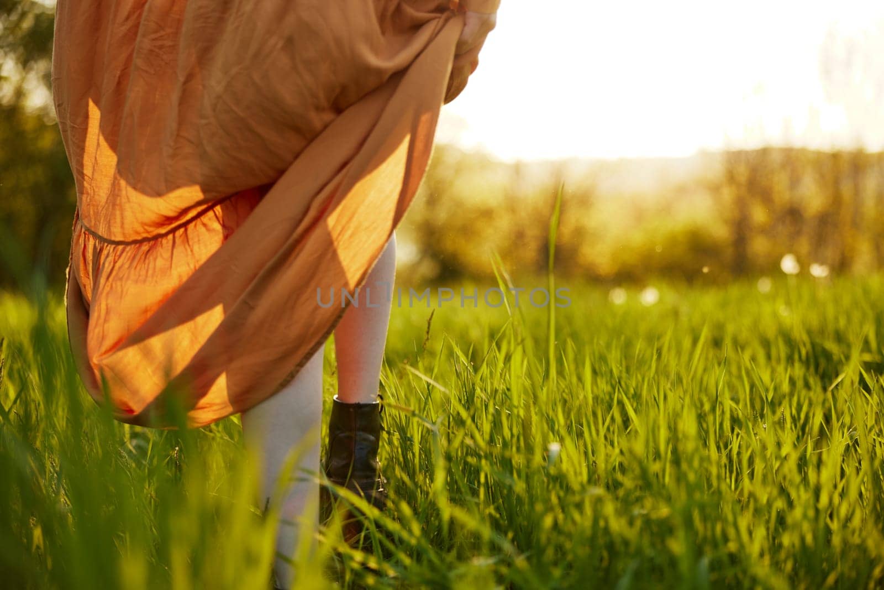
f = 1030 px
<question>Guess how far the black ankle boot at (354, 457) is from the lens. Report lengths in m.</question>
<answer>1.64</answer>
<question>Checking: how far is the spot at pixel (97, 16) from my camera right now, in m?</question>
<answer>1.57</answer>
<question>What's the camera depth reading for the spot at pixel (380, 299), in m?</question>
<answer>1.63</answer>
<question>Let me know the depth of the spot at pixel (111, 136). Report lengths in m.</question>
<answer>1.57</answer>
